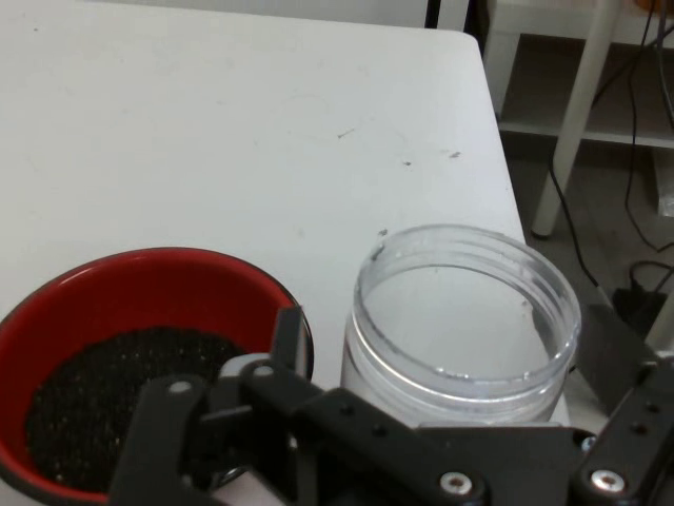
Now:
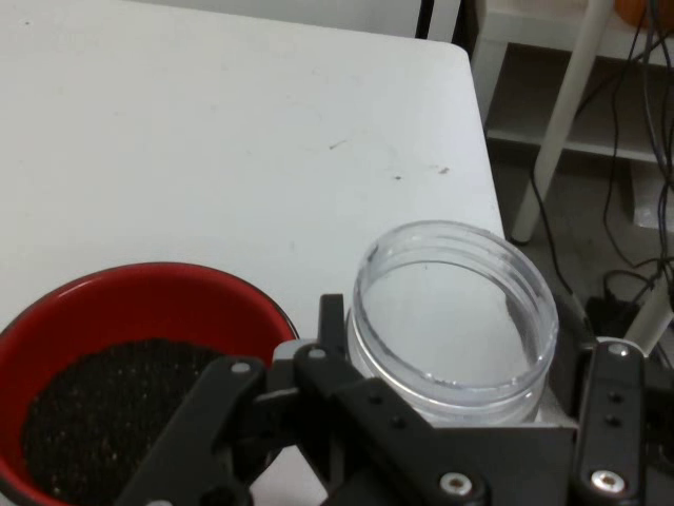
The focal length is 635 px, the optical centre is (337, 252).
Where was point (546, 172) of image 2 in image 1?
[565, 163]
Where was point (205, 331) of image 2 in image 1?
[212, 317]
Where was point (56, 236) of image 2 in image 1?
[63, 231]
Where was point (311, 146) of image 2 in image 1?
[318, 135]
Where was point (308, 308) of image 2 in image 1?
[316, 296]
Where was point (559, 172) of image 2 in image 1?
[578, 163]
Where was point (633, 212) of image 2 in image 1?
[657, 202]
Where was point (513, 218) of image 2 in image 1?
[533, 212]
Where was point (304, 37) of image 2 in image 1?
[311, 31]
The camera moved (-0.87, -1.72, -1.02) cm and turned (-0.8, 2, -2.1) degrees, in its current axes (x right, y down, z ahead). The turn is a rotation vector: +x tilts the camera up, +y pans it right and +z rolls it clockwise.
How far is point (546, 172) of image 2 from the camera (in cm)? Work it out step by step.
Same point in image 1: (565, 163)
Lens distortion: small
Without the rotation = (565, 163) rotated by (0.8, -2, 2.1) degrees = (544, 163)
Disparity in y = 163 − 172 = -9 px, too small to triangulate
Depth by eye ≈ 126.4 cm
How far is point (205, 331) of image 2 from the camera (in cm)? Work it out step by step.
Same point in image 1: (212, 317)
Lens distortion: small
Without the rotation = (212, 317) rotated by (0.8, -2, 2.1) degrees = (187, 303)
Disparity in y = 303 − 331 = -28 px
Pixels from centre = 303 − 252 = 51 px
Depth = (focal length × move down − pixels from centre × move ahead) / disparity = (635 × (-1.72) − 51 × (-1.02)) / (-28) = (-1092.2 − (-52.02)) / (-28) = -1040.18 / (-28) = 37.1 cm
